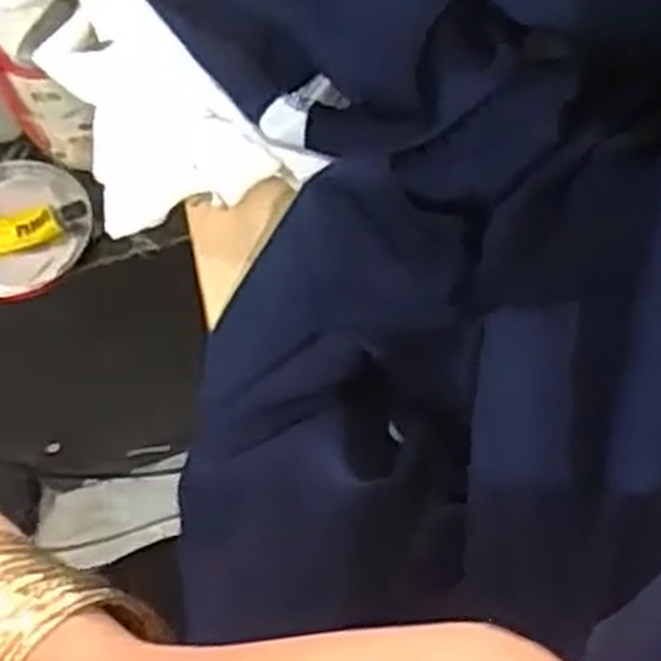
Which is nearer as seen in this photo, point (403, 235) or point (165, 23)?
point (403, 235)

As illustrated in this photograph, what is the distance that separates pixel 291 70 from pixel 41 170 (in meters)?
0.576

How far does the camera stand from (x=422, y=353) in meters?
0.396

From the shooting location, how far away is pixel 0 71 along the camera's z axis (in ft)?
2.913

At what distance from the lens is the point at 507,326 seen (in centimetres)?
31.8

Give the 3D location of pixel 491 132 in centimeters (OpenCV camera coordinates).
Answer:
(7.1, -8.7, 42.2)

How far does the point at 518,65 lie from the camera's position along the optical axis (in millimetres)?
439

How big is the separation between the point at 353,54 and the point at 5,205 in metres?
0.621

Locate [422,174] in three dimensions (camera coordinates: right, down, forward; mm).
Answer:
(41, -68, 428)

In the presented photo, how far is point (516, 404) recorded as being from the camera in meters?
0.300

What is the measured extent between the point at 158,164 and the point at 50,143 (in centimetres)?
50.1

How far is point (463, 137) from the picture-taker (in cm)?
42.7

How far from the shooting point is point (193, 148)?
0.486m

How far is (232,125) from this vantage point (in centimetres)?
47.9

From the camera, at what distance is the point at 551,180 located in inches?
16.74

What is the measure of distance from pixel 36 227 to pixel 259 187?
0.501 metres

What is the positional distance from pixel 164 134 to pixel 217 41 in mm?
52

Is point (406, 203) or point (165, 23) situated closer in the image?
point (406, 203)

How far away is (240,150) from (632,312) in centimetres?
24.4

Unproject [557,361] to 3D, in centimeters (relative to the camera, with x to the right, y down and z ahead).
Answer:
(7.2, 1.0, 30.2)
